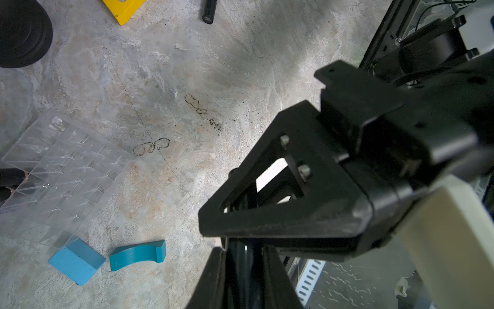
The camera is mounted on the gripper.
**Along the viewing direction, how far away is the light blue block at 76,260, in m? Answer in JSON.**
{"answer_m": 0.250}

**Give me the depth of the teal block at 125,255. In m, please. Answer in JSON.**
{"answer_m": 0.275}

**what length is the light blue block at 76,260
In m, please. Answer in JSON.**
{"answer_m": 0.056}

